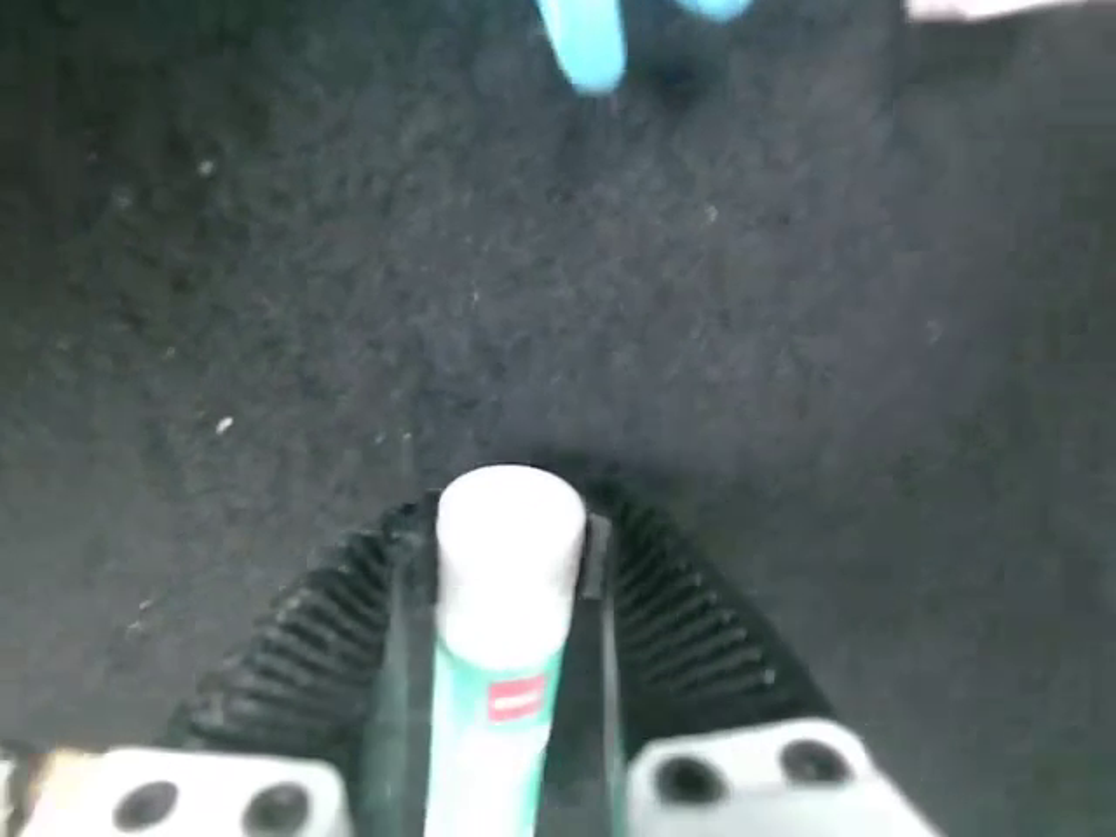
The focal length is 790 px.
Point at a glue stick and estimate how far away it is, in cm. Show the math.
Position in the image: (510, 518)
Edge pixels: (435, 649), (561, 654)
Size in the image = √((561 − 435)² + (654 − 649)²) = 126 px
Physical size ≈ 2.0 cm
Distance = focal length × physical size ÷ size in the image = 790 × 2.0 ÷ 126 = 12.5 cm
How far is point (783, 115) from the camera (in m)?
0.113
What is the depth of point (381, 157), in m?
0.116
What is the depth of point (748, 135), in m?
0.114
